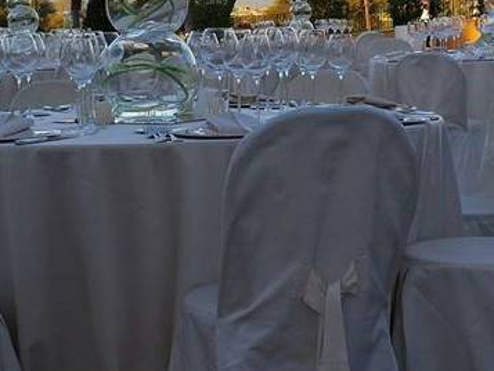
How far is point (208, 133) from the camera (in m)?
2.43
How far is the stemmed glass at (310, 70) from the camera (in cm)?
328.3
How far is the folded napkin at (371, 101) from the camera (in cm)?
308.6
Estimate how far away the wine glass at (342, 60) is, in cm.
328.7
